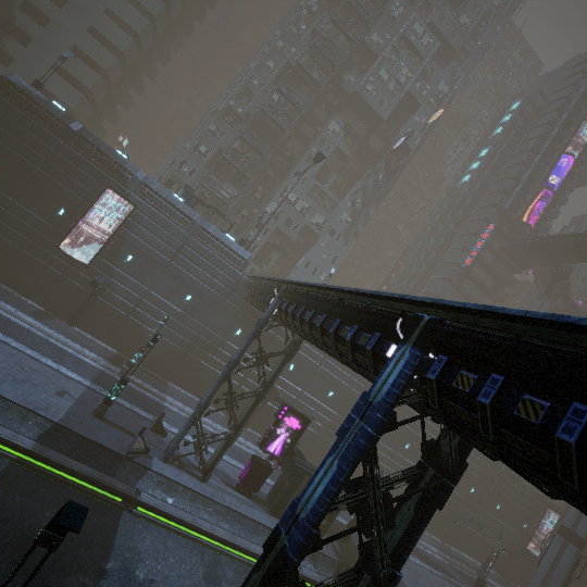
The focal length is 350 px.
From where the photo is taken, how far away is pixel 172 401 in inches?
1125

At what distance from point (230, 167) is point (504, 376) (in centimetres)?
4732

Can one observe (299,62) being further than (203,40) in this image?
No

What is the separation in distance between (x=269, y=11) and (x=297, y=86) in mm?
46933

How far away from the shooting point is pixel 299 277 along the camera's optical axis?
5000cm

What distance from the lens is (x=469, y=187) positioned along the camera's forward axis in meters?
62.0

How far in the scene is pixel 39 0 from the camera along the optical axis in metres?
39.3

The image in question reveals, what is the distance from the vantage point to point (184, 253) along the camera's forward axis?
3190 centimetres

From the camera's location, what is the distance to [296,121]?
45.5 metres

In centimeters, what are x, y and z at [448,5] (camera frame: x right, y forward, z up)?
(2424, 5352, 4486)

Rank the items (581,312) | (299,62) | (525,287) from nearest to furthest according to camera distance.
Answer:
(299,62)
(581,312)
(525,287)

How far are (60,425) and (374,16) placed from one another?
190ft

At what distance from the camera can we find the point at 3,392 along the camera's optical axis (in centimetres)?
1655

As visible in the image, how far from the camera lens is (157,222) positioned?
102 feet

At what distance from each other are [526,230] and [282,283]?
55269 millimetres

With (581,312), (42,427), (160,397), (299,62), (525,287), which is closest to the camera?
(42,427)

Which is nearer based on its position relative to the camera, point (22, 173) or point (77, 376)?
point (77, 376)

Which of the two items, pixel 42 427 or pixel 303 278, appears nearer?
pixel 42 427

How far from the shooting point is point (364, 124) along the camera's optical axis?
51.2 meters

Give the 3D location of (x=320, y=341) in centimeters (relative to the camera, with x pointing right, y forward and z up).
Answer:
(111, 1417, -198)

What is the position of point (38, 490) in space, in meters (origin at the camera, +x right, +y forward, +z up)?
(-10.22, 14.32, -7.93)

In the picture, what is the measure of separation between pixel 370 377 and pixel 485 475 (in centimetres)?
4479

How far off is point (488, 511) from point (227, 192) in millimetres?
53279
